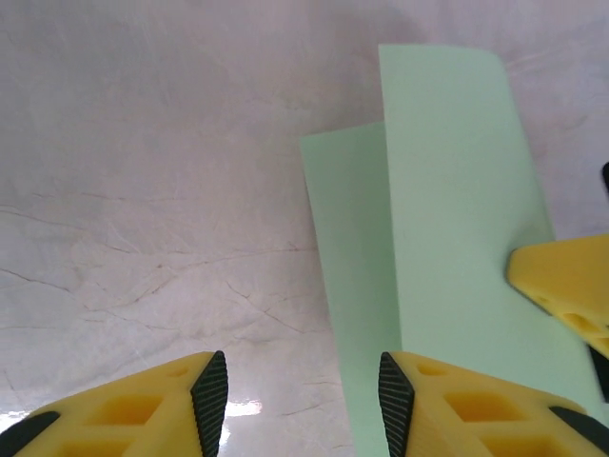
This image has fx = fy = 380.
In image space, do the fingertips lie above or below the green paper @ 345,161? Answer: below
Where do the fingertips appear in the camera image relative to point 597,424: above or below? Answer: above
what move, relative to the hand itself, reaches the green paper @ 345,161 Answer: right: 2.9 cm; up: 0.8 cm; forward: 16.0 cm
